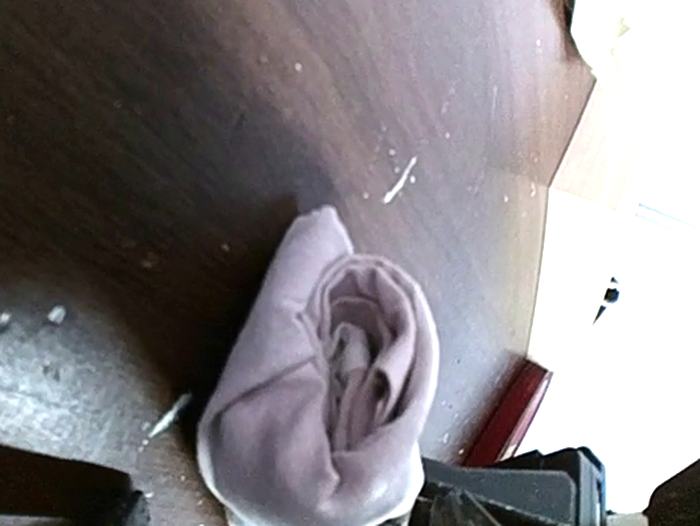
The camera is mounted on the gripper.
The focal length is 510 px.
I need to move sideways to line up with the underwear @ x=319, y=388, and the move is 0.005 m to the right.
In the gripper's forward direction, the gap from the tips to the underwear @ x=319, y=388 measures 0.005 m.
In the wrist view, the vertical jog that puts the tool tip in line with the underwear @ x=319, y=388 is 0.030 m up.
